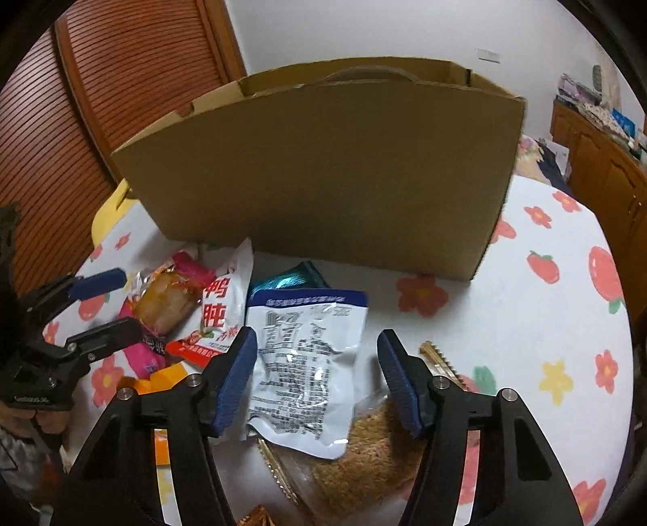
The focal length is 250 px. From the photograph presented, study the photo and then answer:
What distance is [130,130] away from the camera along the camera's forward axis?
568 millimetres

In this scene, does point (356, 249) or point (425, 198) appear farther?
point (356, 249)

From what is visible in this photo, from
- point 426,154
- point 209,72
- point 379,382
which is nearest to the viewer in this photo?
point 426,154

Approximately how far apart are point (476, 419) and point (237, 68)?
2.309 meters

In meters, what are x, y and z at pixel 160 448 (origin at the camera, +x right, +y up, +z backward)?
(-0.094, -0.108, -0.097)

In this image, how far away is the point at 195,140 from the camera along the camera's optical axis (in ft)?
0.397

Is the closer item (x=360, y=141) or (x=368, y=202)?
(x=360, y=141)

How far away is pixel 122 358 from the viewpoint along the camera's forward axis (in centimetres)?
15.5

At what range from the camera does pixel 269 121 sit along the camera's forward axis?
101 mm

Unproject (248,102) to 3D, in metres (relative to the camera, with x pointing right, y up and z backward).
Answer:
(-0.032, 0.077, -0.095)

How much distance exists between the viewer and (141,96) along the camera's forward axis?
0.552 m

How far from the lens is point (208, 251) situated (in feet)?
0.717

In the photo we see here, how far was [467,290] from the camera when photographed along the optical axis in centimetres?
14.4

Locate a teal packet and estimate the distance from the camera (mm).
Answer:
(291, 278), 156 mm

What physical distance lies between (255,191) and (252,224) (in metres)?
0.035

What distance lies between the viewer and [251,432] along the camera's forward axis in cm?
9.4

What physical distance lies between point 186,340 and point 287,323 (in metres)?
0.077

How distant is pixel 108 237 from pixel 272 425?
0.409 meters
